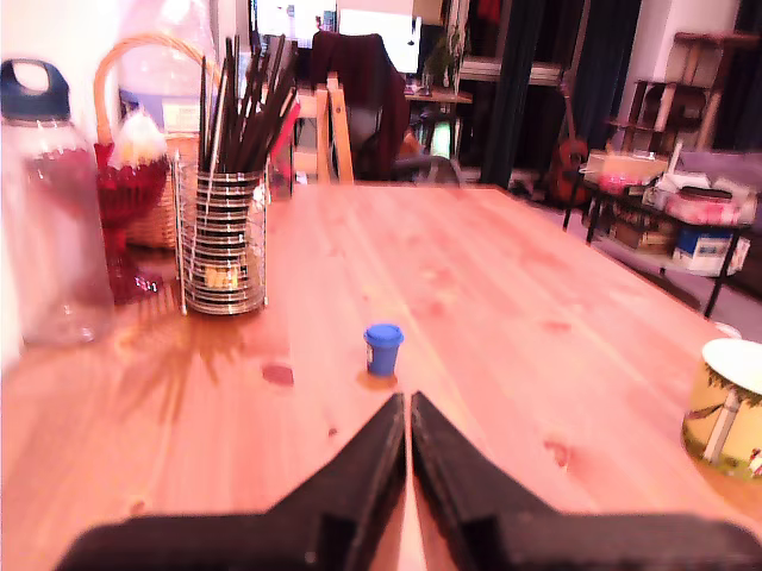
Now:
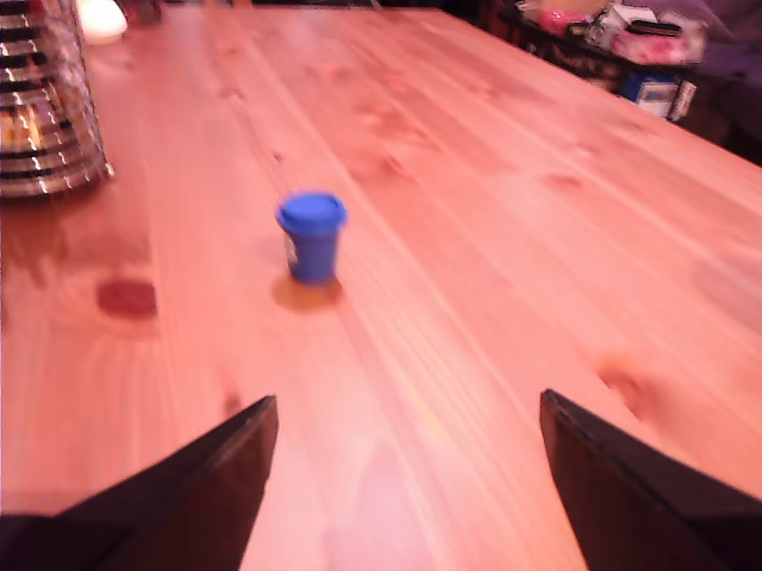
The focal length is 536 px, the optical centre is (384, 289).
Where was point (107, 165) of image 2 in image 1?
[265, 299]
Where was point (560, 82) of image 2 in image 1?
[577, 252]
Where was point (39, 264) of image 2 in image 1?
[230, 352]
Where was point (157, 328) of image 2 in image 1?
[294, 391]
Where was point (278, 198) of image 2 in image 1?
[363, 325]
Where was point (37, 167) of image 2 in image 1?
[229, 299]
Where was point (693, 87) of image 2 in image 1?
[746, 244]
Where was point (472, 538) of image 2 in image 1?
hidden
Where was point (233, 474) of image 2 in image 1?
on the gripper
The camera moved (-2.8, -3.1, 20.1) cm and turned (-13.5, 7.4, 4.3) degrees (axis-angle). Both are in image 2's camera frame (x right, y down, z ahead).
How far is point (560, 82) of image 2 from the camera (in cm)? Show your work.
Same point in image 1: (577, 252)
Lens distortion: small
With the camera's turn undone = (577, 252) rotated by (13.5, -7.4, -4.3) degrees = (501, 112)
Parallax in x = 501 - 560 = -59 px
Pixels from centre = 501 - 384 = 117 px
Depth = (focal length · move right - pixels from centre · move ahead) / parallax = (536 · (-2.8) - 117 · 20.1) / (-59) = (-1500.8 - 2351.7) / (-59) = -3852.5 / (-59) = 65.3 cm
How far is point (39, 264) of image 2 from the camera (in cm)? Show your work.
Same point in image 1: (230, 352)
Lens distortion: small
With the camera's turn undone = (230, 352) rotated by (13.5, -7.4, -4.3) degrees = (153, 240)
Parallax in x = 153 - 39 = 114 px
Pixels from centre = 153 - 384 = -231 px
Depth = (focal length · move right - pixels from centre · move ahead) / parallax = (536 · (-2.8) - (-231) · 20.1) / 114 = (-1500.8 - (-4643.1)) / 114 = 3142.3 / 114 = 27.6 cm
